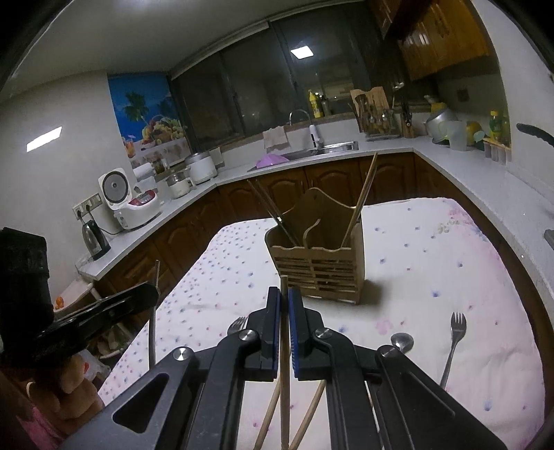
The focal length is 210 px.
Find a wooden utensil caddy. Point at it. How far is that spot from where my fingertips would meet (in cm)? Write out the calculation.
Where the fingertips would meet: at (283, 296), depth ≈ 12.9 cm
Wooden utensil caddy: at (325, 269), depth ≈ 32.6 cm
Ahead = object depth - fingertip depth = 32.6 - 12.9 = 19.7 cm
Right of the fingertips ≈ 6.8 cm
Down from the fingertips ≈ 1.3 cm
Straight-line distance = √(ahead² + right² + down²) = √(19.7² + 6.8² + 1.3²) = 20.9 cm
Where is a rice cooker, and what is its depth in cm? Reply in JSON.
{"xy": [200, 164], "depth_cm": 171.4}
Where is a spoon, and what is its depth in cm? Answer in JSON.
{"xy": [402, 341], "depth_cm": 24.1}
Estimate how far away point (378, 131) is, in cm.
133.6
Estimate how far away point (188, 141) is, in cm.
215.3
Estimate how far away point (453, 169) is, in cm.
56.9
